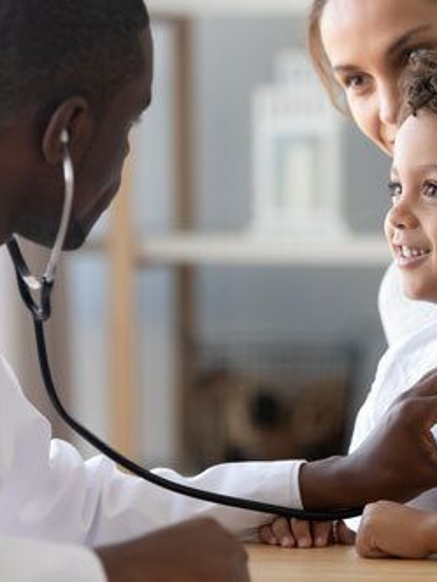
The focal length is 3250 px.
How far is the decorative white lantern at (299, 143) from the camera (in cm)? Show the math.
Opposite edges: (299, 49), (299, 236)
Actual span ≈ 30.1 cm
Span in pixels = 236 - 49 = 187 px
Distance from the camera = focal length · actual span / span in pixels = 3250 · 30.1 / 187 = 523.1 cm
